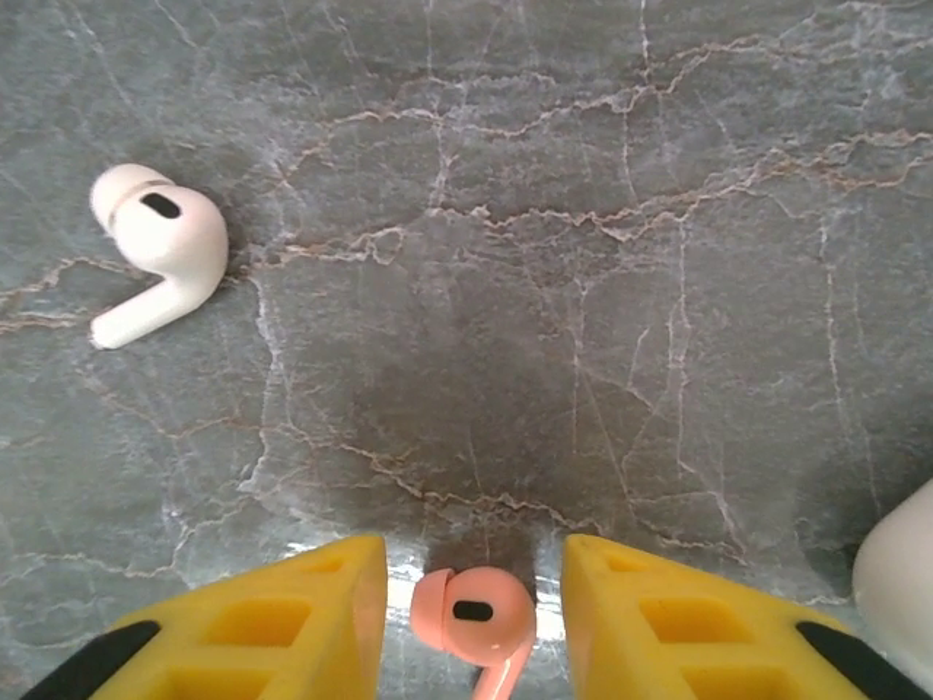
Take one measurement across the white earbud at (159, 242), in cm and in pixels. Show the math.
True size ≈ 2.5 cm
Opposite edges: (159, 174), (159, 327)
Apparent size = 327 - 174 = 153 px
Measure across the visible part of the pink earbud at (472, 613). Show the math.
True size ≈ 2.2 cm
Opposite edges: (435, 572), (521, 667)
Apparent size = sqrt((521 - 435)^2 + (667 - 572)^2) = 128 px
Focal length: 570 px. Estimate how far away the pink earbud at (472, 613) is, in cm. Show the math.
Depth = focal length * true size / apparent size = 570 * 2.2 / 128 = 9.8 cm
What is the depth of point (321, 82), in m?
0.091
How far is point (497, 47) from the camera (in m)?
0.087
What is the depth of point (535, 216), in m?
0.091
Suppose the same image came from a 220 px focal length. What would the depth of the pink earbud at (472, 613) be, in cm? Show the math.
Depth = focal length * true size / apparent size = 220 * 2.2 / 128 = 3.8 cm
